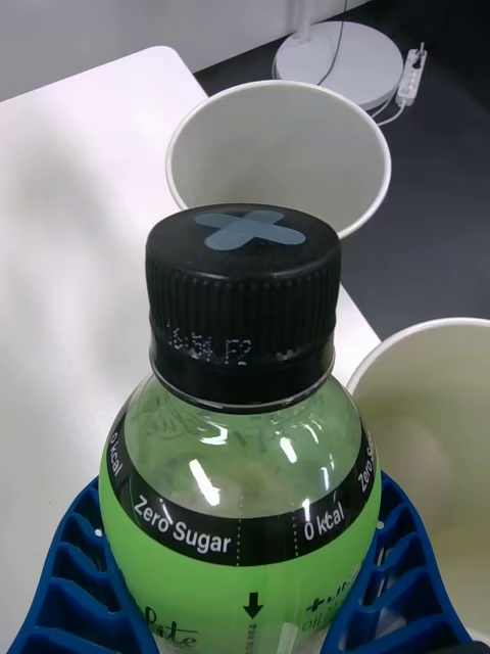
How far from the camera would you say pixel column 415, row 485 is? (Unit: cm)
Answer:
The camera is 46.0cm from pixel column 415, row 485.
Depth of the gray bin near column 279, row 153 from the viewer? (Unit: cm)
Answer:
The gray bin near column 279, row 153 sits about 48.5cm away.
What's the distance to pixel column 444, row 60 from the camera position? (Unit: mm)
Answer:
Its depth is about 1852mm.
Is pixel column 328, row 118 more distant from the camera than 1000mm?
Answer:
no
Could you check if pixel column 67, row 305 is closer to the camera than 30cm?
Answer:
no
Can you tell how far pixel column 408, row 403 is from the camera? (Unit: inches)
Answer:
Estimated at 17.4in.
